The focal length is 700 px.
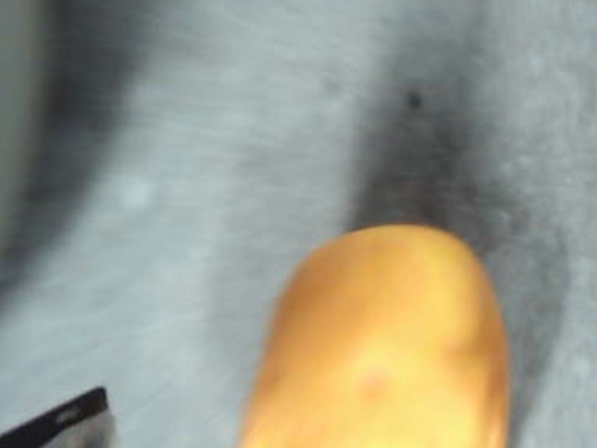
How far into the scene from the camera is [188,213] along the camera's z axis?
0.22 m

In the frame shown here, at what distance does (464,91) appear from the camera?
19.4 centimetres

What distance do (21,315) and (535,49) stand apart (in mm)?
177

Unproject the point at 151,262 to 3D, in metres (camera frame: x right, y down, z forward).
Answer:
(-0.045, 0.012, 0.222)

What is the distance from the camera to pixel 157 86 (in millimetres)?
222

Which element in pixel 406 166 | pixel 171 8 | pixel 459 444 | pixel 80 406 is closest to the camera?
pixel 80 406

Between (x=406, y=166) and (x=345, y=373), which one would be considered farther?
(x=406, y=166)

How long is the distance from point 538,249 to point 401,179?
0.04 m

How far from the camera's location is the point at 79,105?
23.0 centimetres

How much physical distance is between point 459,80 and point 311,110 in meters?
0.04

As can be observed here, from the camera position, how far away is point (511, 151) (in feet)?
0.62

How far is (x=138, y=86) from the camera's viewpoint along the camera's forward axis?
0.734ft

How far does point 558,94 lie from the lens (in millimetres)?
187

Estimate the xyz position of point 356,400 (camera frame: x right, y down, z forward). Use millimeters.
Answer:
(12, 37, 145)

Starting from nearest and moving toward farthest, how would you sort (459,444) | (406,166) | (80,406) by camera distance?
1. (80,406)
2. (459,444)
3. (406,166)

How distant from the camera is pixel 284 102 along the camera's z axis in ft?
0.69

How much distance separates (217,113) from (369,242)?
78mm

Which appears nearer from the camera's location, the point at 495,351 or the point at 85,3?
the point at 495,351

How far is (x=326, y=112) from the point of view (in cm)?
20.6

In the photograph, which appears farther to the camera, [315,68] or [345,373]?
[315,68]

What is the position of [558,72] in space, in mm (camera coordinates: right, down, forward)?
(69, -40, 187)

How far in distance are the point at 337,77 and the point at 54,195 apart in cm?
9.8
